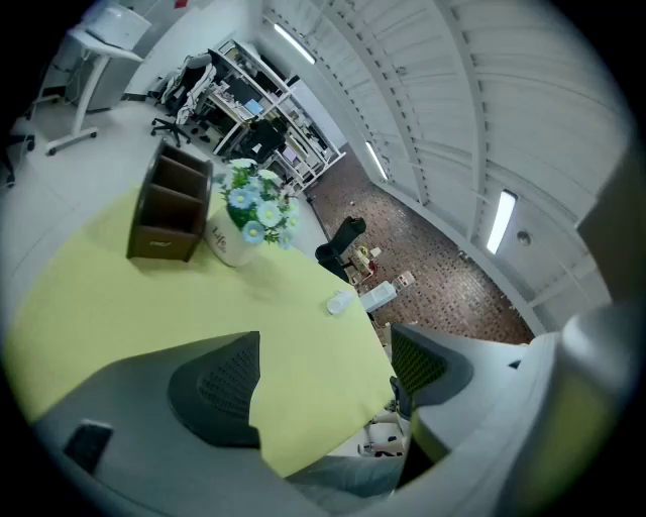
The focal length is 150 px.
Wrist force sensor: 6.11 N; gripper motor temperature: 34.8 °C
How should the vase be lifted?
Grip its body gently, keeping it upright.
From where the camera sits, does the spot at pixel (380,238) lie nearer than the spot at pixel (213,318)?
no
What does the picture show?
A wide-angle view past a gripper's two fingers shows a yellow-green tabletop with a brown organizer and a white vase of flowers in a large workspace.
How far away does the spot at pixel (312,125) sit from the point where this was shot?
2.85 metres
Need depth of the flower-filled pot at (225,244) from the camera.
0.28 metres
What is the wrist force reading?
6.11 N
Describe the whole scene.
A gripper reaches over a yellow-green table holding a dark brown compartment organizer, a white vase of blue and white flowers, and a small whitish item near the edge. Behind it are office chairs, a cluttered desk with shelving and a white standing desk on a pale floor. A brick wall and a white ceiling with strip lights are also visible.
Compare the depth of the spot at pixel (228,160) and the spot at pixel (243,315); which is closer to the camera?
the spot at pixel (243,315)
